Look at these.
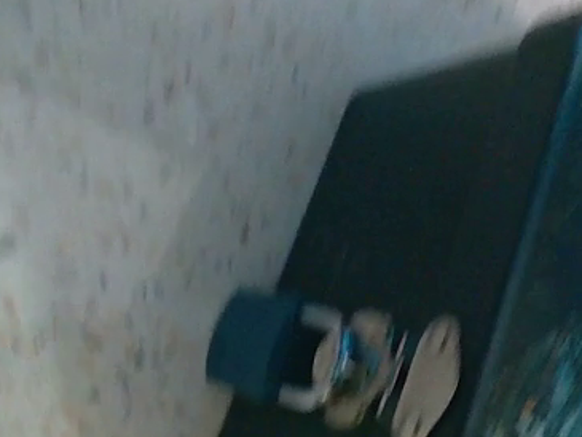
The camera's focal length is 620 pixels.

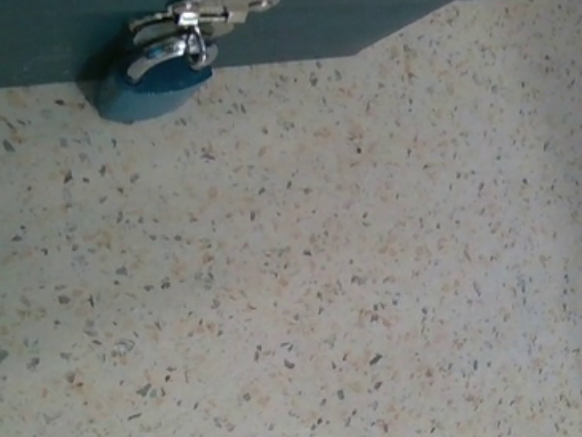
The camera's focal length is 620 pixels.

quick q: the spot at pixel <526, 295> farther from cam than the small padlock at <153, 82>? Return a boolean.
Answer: true
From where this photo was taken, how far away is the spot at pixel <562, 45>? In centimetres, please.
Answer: 27.2 centimeters
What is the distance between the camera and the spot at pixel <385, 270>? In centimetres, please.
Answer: 21.7 centimeters
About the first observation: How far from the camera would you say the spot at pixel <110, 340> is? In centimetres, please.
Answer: 14.0 centimeters
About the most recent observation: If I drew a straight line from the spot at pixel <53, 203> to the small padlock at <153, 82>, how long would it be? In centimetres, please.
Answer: 4.2 centimeters
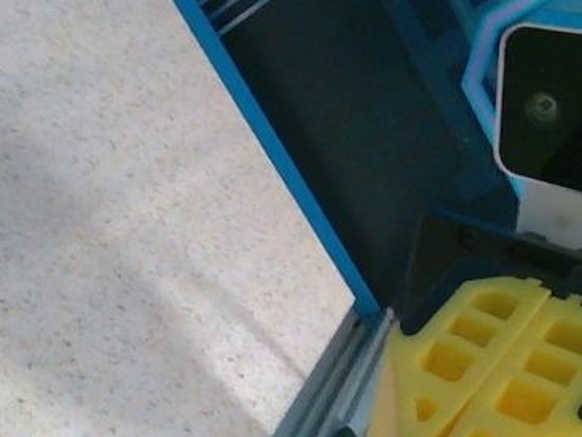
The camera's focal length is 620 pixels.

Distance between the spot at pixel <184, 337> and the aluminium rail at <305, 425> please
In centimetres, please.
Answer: 14.3 centimeters
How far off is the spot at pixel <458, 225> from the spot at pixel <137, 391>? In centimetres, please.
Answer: 28.5 centimeters
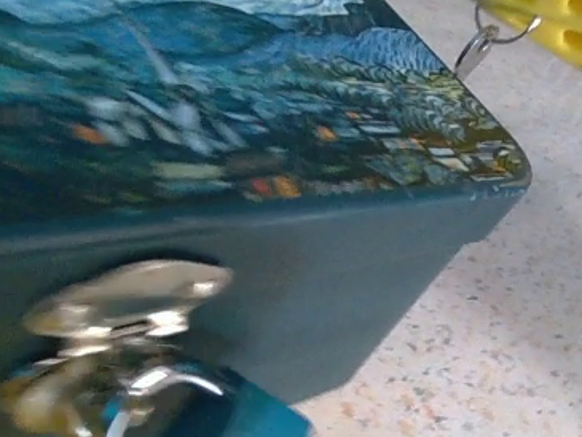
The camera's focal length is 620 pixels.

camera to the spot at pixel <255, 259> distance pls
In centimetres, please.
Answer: 8.0 centimeters
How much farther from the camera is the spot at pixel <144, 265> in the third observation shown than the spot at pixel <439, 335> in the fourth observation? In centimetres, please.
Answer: 26.5 centimeters
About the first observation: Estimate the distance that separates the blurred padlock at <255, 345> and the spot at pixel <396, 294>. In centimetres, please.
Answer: 3.6 centimeters
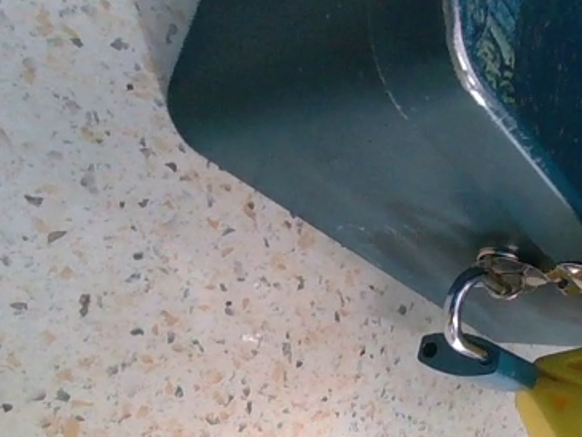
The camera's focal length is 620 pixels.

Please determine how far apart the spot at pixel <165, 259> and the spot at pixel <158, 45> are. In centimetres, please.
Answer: 4.6 centimeters
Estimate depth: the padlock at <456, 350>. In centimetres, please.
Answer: 14.4 centimeters
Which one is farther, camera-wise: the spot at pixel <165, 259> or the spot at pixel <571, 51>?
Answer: the spot at pixel <165, 259>
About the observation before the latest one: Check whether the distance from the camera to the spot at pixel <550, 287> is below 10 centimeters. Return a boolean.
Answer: false
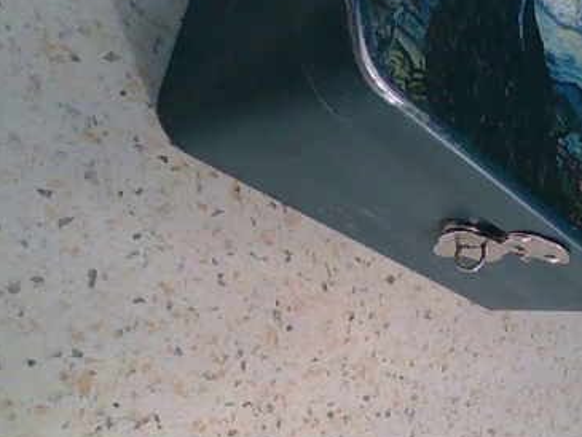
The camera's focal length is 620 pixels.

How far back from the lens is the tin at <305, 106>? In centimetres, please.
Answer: 12.4 centimeters
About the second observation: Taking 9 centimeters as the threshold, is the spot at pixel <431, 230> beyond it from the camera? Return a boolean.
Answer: true
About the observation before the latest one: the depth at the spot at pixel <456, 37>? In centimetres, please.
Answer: 8.7 centimeters
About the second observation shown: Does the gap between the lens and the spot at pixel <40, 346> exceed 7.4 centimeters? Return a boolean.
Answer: true
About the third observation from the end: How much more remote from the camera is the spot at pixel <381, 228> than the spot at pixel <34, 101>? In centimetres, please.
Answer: 2.1 centimeters
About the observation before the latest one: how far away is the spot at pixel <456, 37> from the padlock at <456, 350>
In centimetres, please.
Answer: 8.2 centimeters
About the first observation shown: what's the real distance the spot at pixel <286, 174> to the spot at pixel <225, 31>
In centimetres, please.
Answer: 3.8 centimeters
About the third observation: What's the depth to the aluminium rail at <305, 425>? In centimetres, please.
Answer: 52.0 centimeters
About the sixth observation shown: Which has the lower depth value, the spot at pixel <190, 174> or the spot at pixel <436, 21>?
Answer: the spot at pixel <436, 21>
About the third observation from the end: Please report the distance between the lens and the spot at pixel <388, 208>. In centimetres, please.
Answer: 9.0 centimeters
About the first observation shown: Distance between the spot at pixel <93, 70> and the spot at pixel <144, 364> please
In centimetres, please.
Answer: 6.6 centimeters
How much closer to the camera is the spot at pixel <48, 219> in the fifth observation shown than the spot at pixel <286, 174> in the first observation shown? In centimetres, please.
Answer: 4.5 centimeters
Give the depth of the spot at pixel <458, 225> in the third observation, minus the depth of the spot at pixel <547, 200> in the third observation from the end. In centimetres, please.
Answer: -11.4 centimeters
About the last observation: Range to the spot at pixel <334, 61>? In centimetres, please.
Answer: 11.1 centimeters
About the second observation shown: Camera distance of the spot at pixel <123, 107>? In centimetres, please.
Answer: 16.8 centimeters
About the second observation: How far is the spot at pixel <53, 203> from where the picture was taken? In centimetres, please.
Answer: 16.8 centimeters
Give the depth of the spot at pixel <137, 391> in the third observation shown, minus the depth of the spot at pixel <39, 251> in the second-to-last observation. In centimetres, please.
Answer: 28.0 centimeters
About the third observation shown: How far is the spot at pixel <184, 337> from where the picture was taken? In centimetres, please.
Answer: 45.4 centimeters
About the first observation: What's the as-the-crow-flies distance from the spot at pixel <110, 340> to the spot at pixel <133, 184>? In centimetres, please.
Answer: 3.5 centimeters
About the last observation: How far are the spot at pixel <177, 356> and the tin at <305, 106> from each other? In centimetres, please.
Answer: 7.6 centimeters
